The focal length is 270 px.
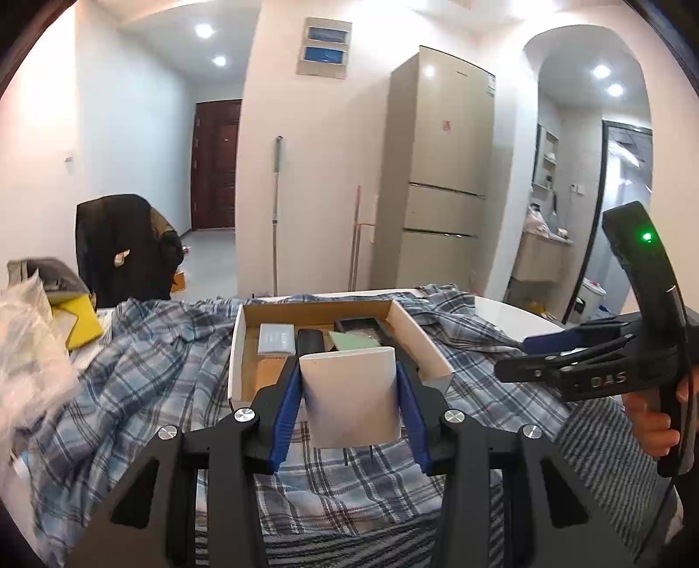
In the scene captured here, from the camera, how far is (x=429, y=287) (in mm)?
574

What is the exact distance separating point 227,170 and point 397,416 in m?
4.41

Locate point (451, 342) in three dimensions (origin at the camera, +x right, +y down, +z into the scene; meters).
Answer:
(0.158, 0.074, 0.393)

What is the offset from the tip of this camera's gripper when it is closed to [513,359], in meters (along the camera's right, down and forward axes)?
(0.118, 0.011, 0.032)

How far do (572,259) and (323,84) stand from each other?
261.7 cm

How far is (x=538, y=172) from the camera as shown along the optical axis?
6.255 feet

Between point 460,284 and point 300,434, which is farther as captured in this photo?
point 460,284

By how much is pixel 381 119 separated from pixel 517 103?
38.26 inches

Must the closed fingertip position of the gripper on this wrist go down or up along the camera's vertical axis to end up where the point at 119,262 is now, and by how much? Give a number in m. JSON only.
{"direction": "up", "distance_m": 0.198}

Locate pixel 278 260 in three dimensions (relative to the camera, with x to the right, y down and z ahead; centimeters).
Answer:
(-46.8, -23.3, 174.2)

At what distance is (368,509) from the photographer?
6.21 inches

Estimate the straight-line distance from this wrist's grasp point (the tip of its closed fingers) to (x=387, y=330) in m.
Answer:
0.26

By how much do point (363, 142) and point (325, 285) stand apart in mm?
1028

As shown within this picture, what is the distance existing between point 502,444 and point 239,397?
0.24 m

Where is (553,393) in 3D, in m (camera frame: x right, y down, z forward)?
(0.296, 0.142, 0.287)

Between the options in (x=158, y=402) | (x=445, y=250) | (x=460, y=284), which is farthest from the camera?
(x=460, y=284)

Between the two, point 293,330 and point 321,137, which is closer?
point 293,330

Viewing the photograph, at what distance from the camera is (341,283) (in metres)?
1.92

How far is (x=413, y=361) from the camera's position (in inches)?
14.21

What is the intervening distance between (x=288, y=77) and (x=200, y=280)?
6.107 feet

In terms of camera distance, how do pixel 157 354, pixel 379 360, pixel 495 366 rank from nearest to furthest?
pixel 379 360 → pixel 495 366 → pixel 157 354

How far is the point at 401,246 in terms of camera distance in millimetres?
1407

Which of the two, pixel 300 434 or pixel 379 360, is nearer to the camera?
pixel 379 360

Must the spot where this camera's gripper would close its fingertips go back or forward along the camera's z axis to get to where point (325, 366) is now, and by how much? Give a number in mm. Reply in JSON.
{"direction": "back", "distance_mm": 24}

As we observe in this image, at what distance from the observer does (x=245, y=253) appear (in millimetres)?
1674

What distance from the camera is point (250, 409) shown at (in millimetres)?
78

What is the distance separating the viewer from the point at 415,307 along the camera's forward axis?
476 mm
